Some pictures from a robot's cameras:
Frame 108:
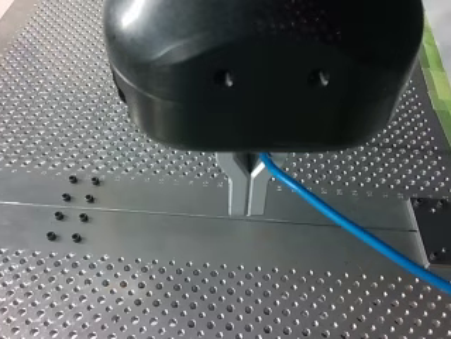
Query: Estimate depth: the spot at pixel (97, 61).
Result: about 75.5 cm
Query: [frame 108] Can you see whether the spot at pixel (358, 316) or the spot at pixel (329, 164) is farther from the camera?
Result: the spot at pixel (329, 164)
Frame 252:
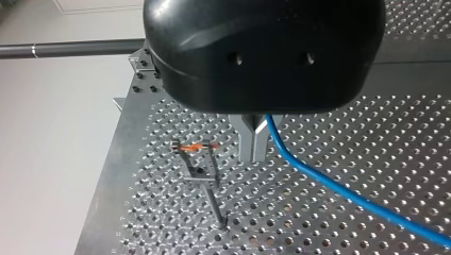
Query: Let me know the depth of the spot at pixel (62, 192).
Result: about 128.7 cm
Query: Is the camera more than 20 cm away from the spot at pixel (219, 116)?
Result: yes
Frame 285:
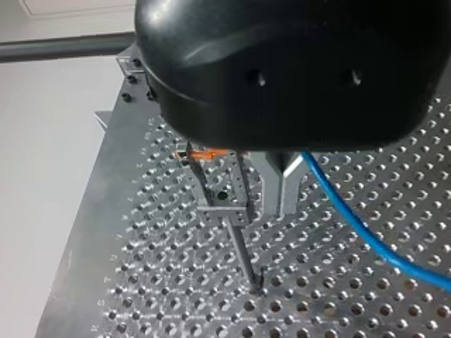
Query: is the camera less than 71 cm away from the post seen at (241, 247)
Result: yes
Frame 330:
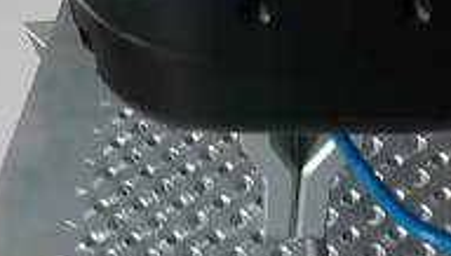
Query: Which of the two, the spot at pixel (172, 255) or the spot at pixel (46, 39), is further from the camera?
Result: the spot at pixel (46, 39)
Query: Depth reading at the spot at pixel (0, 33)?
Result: about 164.6 cm
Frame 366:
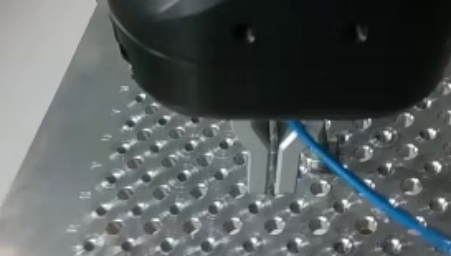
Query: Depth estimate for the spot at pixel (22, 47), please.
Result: about 169.4 cm
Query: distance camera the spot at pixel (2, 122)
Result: about 148.0 cm
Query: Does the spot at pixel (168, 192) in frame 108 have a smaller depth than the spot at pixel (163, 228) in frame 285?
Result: no
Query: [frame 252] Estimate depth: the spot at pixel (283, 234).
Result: about 36.8 cm
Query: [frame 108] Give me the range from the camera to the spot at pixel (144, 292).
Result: about 46.6 cm
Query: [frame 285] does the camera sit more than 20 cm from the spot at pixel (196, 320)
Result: yes
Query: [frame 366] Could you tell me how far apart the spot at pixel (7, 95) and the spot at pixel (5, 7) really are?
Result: about 49.1 cm
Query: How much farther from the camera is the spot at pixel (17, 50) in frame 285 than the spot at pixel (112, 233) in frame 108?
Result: 13.8 cm
